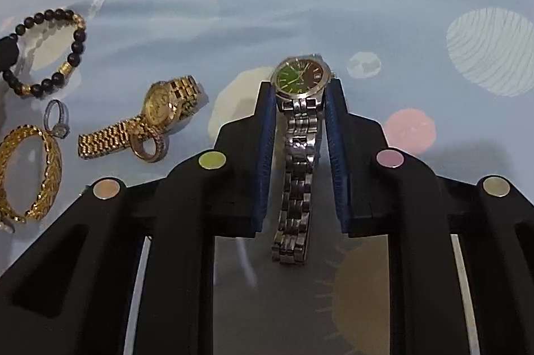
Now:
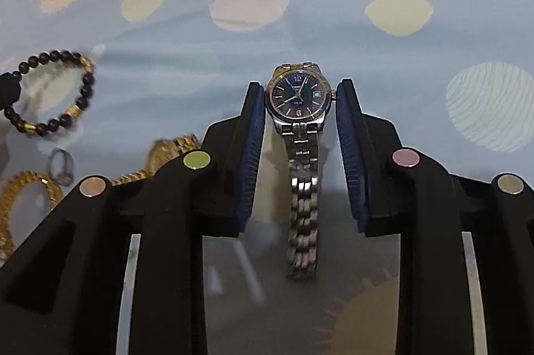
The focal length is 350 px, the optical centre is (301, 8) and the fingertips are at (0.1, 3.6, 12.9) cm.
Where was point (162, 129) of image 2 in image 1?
[160, 73]
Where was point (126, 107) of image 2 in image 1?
[124, 54]
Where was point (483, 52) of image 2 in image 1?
out of view
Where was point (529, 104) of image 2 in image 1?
[530, 50]
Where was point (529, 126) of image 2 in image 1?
[531, 72]
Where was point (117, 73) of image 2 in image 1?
[117, 22]
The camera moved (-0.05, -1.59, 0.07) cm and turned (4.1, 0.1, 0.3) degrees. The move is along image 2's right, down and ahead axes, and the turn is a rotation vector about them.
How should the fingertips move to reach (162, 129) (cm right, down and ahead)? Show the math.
Match in image 1: (160, 73)
Lens distortion: too large to triangulate
Depth by eye ≈ 15.3 cm
Right of the camera ≈ -6.7 cm
Down from the camera ≈ 5.9 cm
Offset = (right, down, depth) − fingertips = (-6.7, 5.9, 15.3) − (0.1, 3.6, 12.9) = (-6.8, 2.3, 2.4) cm
Would closing now pinch that exact spot? no
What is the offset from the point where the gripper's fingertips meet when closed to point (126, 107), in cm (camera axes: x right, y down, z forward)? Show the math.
Match in image 1: (124, 54)
Lens distortion: too large to triangulate
Depth by eye ≈ 16.4 cm
Right of the camera ≈ -9.3 cm
Down from the camera ≈ 5.2 cm
Offset = (right, down, depth) − fingertips = (-9.3, 5.2, 16.4) − (0.1, 3.6, 12.9) = (-9.4, 1.6, 3.5) cm
Would closing now pinch that exact spot? no
